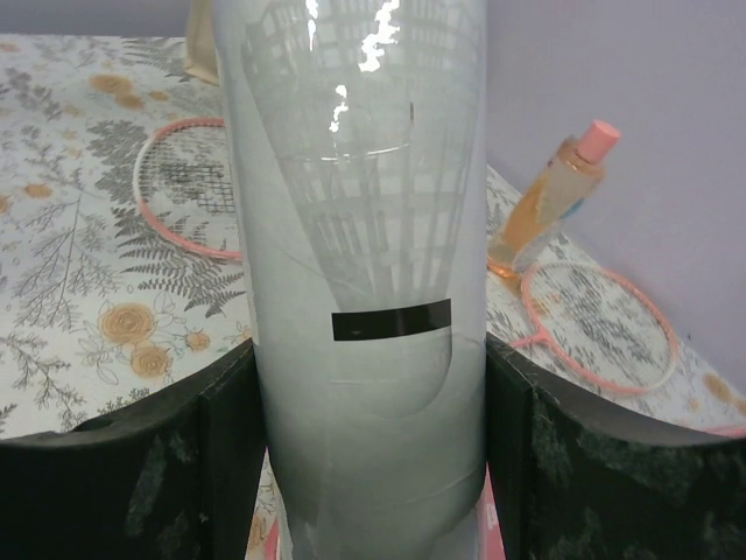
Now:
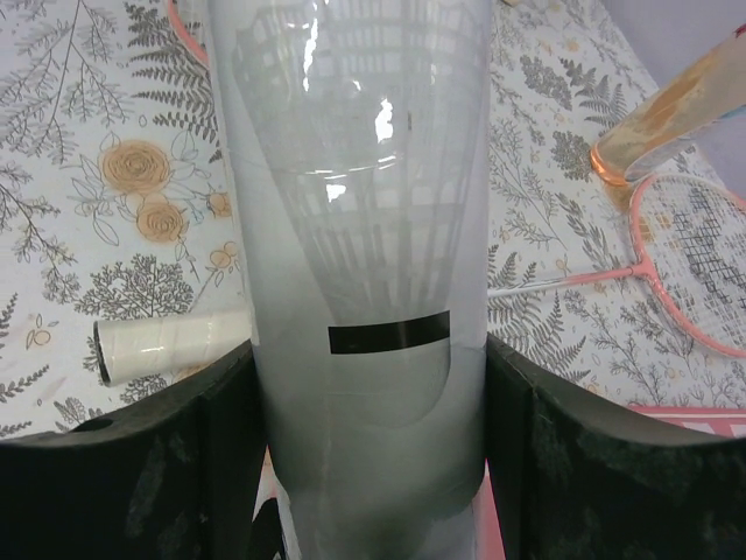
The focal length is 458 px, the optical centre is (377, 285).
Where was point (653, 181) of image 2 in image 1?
[537, 269]
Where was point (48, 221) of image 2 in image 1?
[61, 373]
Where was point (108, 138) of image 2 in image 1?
[105, 305]
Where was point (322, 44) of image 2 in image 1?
moved
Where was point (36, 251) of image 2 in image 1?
[53, 398]
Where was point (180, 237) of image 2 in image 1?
[166, 370]
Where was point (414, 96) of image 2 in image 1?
moved
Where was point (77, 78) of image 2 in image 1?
[78, 266]
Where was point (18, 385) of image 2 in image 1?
hidden
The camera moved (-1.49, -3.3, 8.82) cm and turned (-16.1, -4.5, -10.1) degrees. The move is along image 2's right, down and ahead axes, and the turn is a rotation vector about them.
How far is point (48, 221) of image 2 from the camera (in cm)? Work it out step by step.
Match in image 1: (61, 373)
Lens distortion: small
Without the rotation = (61, 373) rotated by (16.1, 4.5, 10.1) degrees = (112, 192)
Parallax in x = 112 - 48 = 64 px
Pixels from centre = 112 - 377 = -265 px
Depth = (focal length * move right - pixels from centre * move ahead) / parallax = (458 * (-1.49) - (-265) * 8.82) / 64 = (-682.42 - (-2337.3)) / 64 = 1654.88 / 64 = 25.9 cm
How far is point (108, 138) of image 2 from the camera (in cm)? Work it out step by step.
Match in image 1: (105, 305)
Lens distortion: small
Without the rotation = (105, 305) rotated by (16.1, 4.5, 10.1) degrees = (154, 131)
Parallax in x = 154 - 108 = 46 px
Pixels from centre = 154 - 377 = -223 px
Depth = (focal length * move right - pixels from centre * move ahead) / parallax = (458 * (-1.49) - (-223) * 8.82) / 46 = (-682.42 - (-1966.86)) / 46 = 1284.44 / 46 = 27.9 cm
